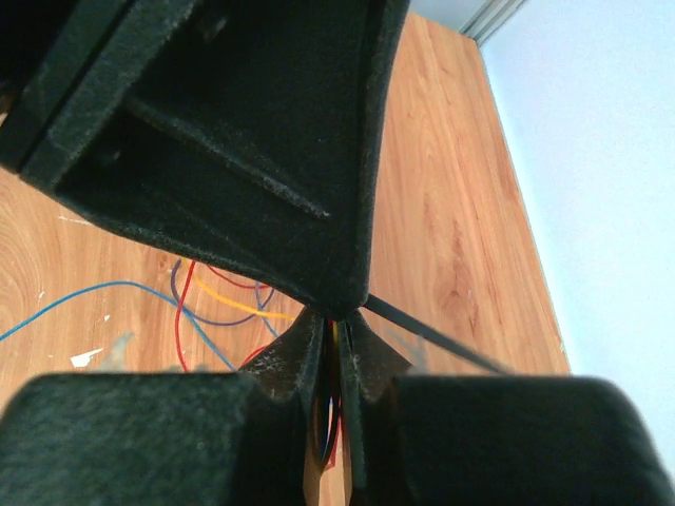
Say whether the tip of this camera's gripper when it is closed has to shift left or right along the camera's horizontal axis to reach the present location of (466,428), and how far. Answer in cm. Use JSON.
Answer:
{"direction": "right", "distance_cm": 1.7}

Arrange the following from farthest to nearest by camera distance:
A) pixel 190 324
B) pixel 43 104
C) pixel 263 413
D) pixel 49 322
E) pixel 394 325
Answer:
pixel 394 325 > pixel 190 324 > pixel 49 322 > pixel 43 104 > pixel 263 413

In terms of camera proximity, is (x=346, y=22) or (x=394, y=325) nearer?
(x=346, y=22)

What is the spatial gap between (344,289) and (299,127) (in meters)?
0.05

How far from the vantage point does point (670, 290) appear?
412 mm

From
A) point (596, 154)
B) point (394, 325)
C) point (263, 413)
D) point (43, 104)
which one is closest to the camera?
point (263, 413)

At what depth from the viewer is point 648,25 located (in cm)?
45.5

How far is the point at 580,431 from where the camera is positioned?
3.1 centimetres

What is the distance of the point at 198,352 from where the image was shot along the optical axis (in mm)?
287

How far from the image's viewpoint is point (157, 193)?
81 millimetres

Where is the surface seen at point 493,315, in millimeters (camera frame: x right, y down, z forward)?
(170, 70, 438)

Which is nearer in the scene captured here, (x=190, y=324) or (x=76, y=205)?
(x=76, y=205)

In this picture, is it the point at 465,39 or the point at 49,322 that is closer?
the point at 49,322

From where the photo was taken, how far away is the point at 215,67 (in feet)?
0.23

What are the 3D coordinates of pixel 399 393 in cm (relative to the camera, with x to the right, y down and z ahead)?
(0.6, 1.4, 3.9)

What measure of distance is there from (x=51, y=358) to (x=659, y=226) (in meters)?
0.55

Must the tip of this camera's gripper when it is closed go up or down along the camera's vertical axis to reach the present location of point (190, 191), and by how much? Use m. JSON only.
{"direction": "up", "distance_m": 0.032}

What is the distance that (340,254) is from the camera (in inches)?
3.97

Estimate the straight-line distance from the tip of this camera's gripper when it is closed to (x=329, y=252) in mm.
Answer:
53

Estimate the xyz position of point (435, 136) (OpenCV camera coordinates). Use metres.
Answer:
(0.124, -0.141, 0.507)

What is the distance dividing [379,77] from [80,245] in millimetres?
275

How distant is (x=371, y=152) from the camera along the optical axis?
0.271ft

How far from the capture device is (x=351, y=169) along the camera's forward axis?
3.39 inches

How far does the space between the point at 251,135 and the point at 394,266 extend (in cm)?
33.2

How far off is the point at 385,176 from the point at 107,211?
385mm

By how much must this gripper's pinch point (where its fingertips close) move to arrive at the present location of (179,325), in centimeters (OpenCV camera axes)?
(-10.2, 3.3, 13.8)

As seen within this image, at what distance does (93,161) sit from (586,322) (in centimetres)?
53.8
